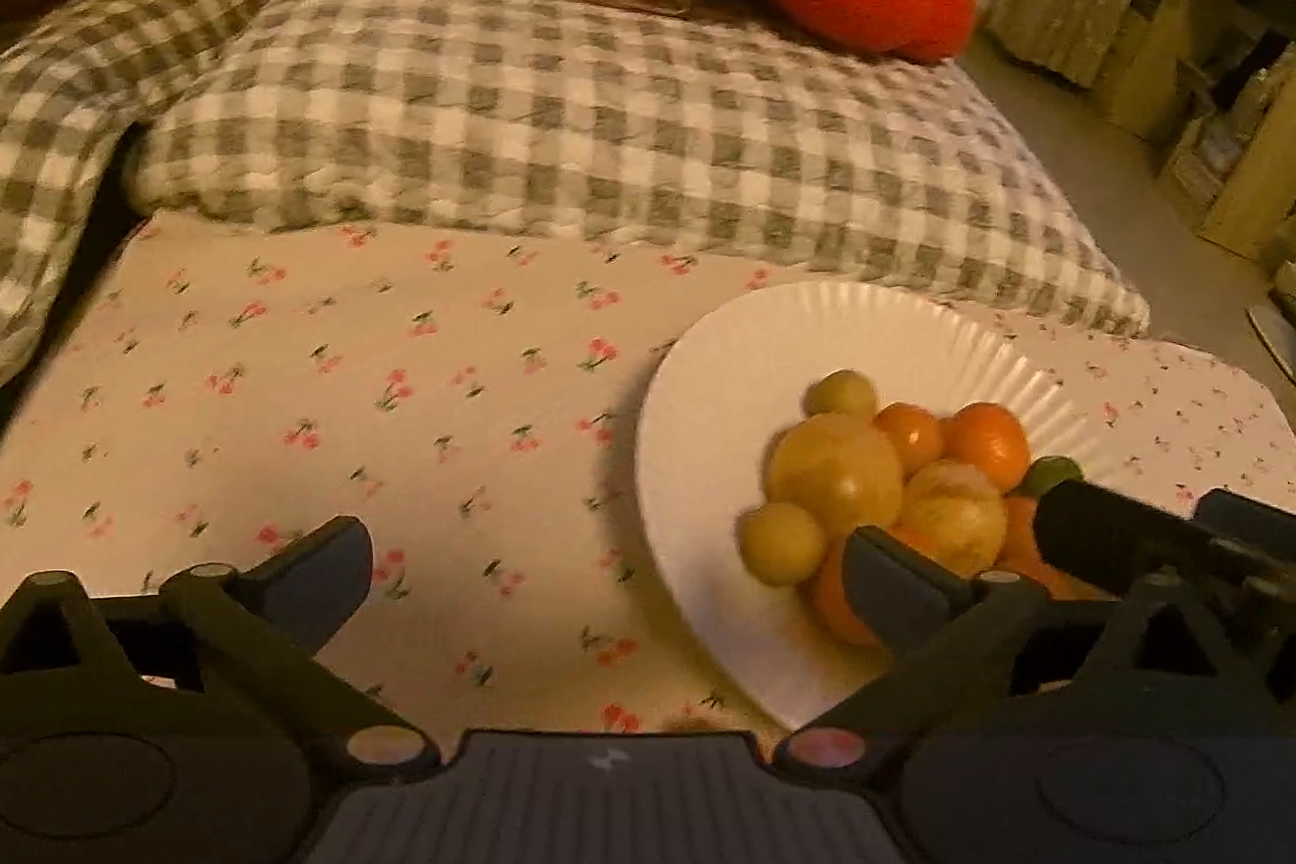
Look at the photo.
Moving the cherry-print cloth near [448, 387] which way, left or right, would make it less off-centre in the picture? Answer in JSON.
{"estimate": "right"}

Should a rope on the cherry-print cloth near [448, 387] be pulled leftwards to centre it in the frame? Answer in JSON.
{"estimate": "no"}

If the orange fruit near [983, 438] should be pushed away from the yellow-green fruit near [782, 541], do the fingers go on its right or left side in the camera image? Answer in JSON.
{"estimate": "left"}

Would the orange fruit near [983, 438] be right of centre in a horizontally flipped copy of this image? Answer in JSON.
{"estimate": "no"}

